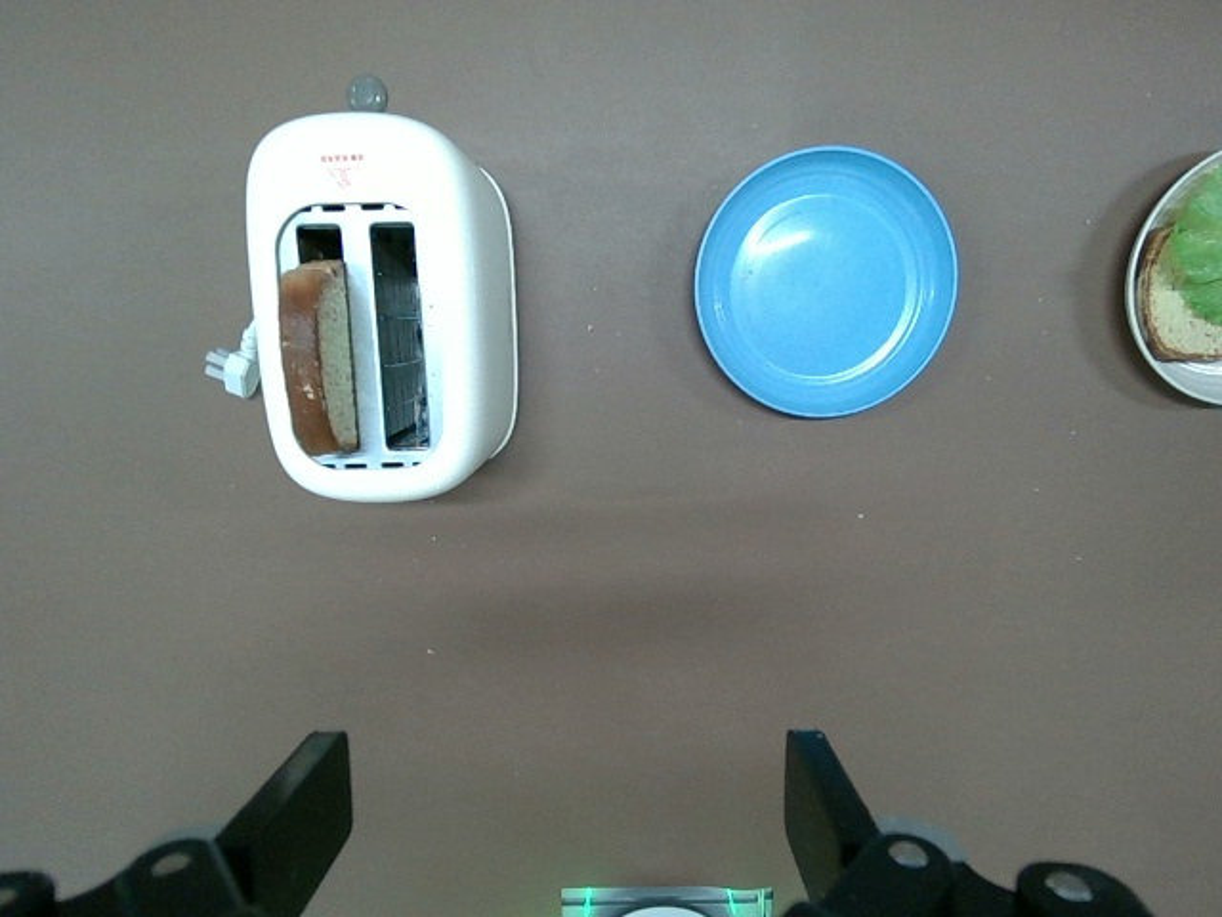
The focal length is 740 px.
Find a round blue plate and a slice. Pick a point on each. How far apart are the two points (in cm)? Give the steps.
Round blue plate: at (825, 266), depth ≈ 56.6 cm
Slice: at (316, 339), depth ≈ 37.1 cm
Gap in the image plane ≈ 32.4 cm
Depth gap = 56.6 - 37.1 = 19.5 cm
Total distance = √(gap in the image plane² + depth gap²) = √(32.4² + 19.5²) = 37.8 cm
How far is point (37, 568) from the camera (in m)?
0.616
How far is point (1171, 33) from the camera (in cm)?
54.5
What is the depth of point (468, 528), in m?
0.612
